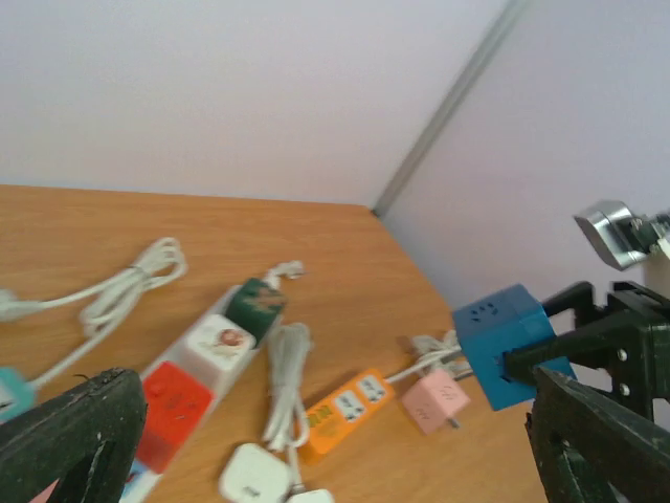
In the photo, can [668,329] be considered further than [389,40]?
No

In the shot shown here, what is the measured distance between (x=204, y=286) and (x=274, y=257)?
0.152 m

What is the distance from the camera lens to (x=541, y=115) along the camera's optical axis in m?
0.755

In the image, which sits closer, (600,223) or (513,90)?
(600,223)

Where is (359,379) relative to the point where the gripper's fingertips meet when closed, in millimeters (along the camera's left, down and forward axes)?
(-36, 140, 448)

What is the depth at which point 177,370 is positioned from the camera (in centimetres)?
37.1

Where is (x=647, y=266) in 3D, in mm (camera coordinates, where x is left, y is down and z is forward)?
(-200, 11, 257)

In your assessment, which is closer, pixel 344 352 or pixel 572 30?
pixel 344 352

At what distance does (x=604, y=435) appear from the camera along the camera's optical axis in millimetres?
68

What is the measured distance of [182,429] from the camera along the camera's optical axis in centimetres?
33.5

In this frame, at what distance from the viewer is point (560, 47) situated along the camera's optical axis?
72.8cm

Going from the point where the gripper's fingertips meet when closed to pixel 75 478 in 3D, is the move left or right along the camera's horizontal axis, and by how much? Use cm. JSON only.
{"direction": "left", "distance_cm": 5.0}

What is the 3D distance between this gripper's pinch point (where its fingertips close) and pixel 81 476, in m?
0.053

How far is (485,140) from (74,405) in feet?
2.892

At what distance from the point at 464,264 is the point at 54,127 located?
756 mm

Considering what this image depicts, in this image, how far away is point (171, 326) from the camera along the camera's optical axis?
19.95 inches

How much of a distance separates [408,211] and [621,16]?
0.519 metres

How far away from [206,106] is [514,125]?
1.876 feet

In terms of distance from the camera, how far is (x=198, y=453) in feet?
1.352

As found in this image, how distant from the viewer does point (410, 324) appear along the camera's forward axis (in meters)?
0.737

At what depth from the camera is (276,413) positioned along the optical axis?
446 millimetres

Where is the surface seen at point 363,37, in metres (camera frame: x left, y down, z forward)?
(-0.053, -0.348, 0.671)

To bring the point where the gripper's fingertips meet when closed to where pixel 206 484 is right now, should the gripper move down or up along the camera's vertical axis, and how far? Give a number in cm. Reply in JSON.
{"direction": "down", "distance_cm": 19.5}

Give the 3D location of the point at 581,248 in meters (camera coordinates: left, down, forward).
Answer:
(-0.435, 0.000, 0.707)

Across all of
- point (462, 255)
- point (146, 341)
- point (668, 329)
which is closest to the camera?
point (668, 329)

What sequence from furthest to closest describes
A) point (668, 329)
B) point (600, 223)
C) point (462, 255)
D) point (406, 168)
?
1. point (406, 168)
2. point (462, 255)
3. point (600, 223)
4. point (668, 329)

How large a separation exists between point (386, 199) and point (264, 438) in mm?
700
